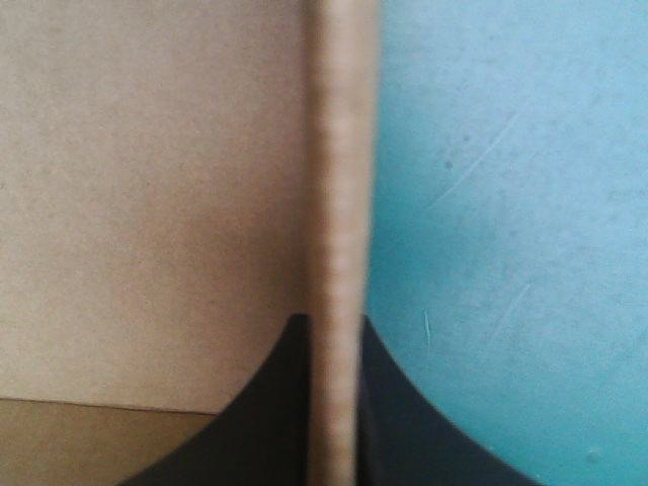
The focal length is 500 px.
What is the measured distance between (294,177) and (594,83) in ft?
0.315

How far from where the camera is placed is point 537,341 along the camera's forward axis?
0.561ft

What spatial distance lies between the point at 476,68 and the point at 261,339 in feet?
0.373

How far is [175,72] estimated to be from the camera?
158mm

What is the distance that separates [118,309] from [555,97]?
0.524 feet

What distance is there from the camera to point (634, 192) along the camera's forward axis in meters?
0.157

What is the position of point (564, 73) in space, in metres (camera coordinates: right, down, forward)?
(0.073, -0.044, 0.153)

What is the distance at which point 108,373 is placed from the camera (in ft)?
0.596

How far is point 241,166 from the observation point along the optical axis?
0.163m

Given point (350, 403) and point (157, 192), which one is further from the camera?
point (157, 192)

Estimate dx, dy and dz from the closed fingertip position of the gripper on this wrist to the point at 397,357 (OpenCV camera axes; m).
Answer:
(0.025, 0.017, 0.055)

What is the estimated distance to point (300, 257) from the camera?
16.9 cm

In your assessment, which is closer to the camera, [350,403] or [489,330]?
[350,403]

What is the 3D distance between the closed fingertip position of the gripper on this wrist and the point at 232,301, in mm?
60

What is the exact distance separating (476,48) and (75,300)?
0.519 feet

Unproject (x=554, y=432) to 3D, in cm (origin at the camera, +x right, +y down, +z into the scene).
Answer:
(8.1, 7.5, 17.6)

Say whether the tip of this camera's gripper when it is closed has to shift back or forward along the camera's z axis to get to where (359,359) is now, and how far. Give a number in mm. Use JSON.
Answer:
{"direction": "back", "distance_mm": 27}

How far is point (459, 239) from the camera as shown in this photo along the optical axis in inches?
6.58

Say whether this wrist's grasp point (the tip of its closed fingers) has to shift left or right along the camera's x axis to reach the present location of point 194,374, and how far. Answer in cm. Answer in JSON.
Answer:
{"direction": "left", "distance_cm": 4.7}

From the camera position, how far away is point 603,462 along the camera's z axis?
17.7cm

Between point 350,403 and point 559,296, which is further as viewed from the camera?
point 559,296

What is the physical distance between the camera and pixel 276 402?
0.081 meters

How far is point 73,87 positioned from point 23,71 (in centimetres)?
1.7

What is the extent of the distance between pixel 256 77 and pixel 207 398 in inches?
4.45

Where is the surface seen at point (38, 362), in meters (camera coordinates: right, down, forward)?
(-0.103, 0.052, 0.184)
